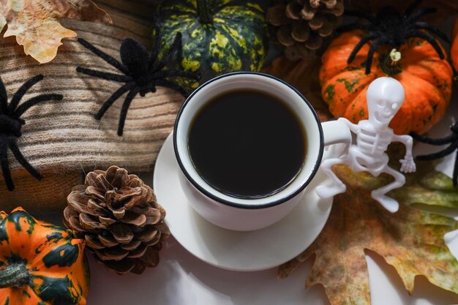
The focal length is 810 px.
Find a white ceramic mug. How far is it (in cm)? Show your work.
Pixel: (257, 206)
Opposite edges: (198, 212), (305, 98)
Size in pixels = √((305 − 198)² + (212 − 98)²) = 156 px
Actual size ≈ 10.5 cm
Distance = focal length × actual size / size in pixels = 810 × 10.5 / 156 = 54.5 cm
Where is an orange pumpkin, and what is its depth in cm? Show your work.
Pixel: (406, 71)
Opposite edges: (321, 69), (450, 93)
Size in pixels = √((450 − 321)² + (93 − 69)²) = 131 px
Actual size ≈ 10.1 cm
Distance = focal length × actual size / size in pixels = 810 × 10.1 / 131 = 62.5 cm
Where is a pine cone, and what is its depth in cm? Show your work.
Pixel: (118, 219)
Opposite edges: (85, 181), (155, 265)
Size in pixels = √((155 − 85)² + (265 − 181)²) = 109 px
Actual size ≈ 7.7 cm
Distance = focal length × actual size / size in pixels = 810 × 7.7 / 109 = 57.2 cm
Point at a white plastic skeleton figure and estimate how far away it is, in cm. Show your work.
Pixel: (374, 144)
Opposite edges: (372, 195), (392, 78)
Size in pixels = √((392 − 372)² + (195 − 78)²) = 119 px
Actual size ≈ 8.4 cm
Distance = focal length × actual size / size in pixels = 810 × 8.4 / 119 = 57.2 cm
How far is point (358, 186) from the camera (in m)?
0.626
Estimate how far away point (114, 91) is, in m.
0.605
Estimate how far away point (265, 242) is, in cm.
58.8
